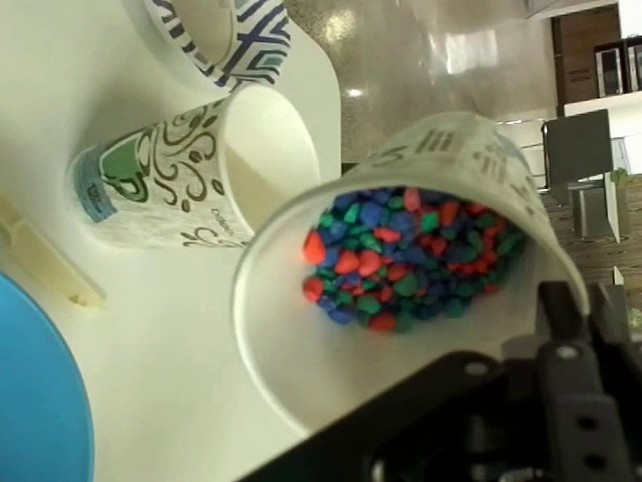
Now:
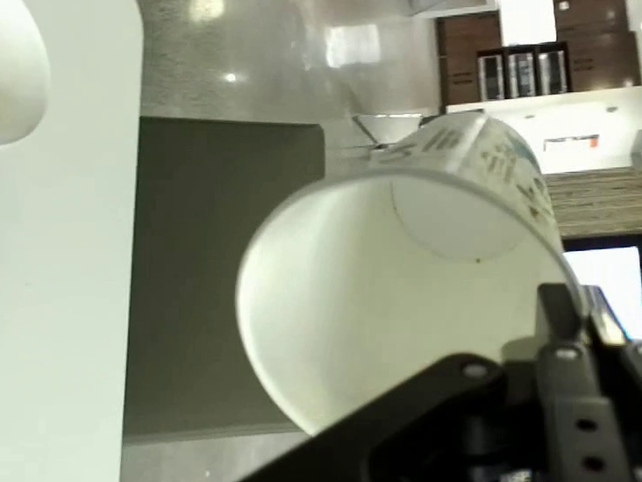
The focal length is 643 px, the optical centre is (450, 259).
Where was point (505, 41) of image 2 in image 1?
[624, 34]
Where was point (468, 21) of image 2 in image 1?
[585, 17]
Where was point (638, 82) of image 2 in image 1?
out of view
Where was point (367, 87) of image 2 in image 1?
[487, 94]
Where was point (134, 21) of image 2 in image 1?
[332, 82]
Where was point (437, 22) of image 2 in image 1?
[552, 21]
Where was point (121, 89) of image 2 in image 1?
[327, 153]
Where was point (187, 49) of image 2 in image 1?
hidden
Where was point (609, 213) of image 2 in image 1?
out of view
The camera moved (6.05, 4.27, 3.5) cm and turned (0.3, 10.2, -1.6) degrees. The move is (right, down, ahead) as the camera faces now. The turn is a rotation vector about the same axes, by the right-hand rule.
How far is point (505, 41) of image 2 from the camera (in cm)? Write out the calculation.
In image 1: (624, 34)
Lens distortion: small
Corrected for the turn = (624, 34) rotated by (-0.3, -10.2, 1.6) degrees = (511, 48)
Disparity in y = 48 - 41 = 7 px, too small to triangulate
Depth: about 675.9 cm
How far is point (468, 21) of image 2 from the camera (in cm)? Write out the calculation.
In image 1: (585, 17)
Lens distortion: small
Corrected for the turn = (585, 17) rotated by (-0.3, -10.2, 1.6) degrees = (475, 28)
Disparity in x = 475 - 468 = 7 px, too small to triangulate
Depth: about 700.8 cm
